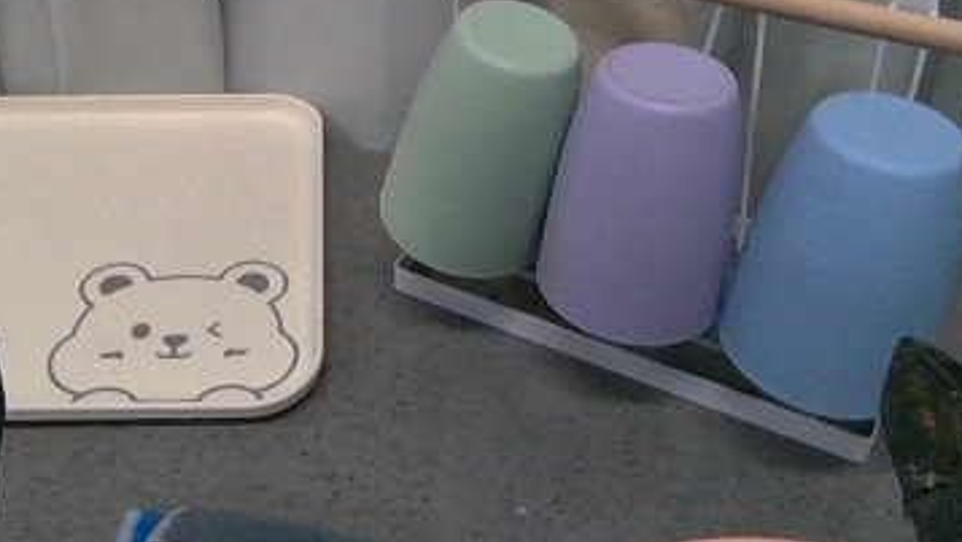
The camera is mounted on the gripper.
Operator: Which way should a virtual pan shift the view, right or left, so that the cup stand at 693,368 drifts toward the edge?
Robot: left
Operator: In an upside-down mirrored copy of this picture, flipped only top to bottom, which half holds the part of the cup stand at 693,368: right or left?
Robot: right
